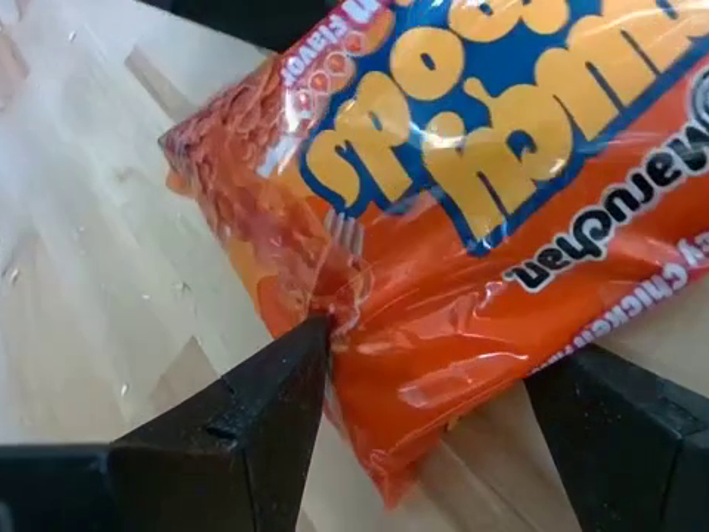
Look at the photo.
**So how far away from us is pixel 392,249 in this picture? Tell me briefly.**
Pixel 392,249 sits about 3.6 in away.

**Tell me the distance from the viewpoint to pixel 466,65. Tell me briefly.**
I'd say 3.3 in.

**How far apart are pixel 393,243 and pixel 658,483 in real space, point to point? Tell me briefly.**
roughly 2.2 in

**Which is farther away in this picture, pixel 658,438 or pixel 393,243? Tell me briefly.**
Pixel 393,243 is the more distant one.

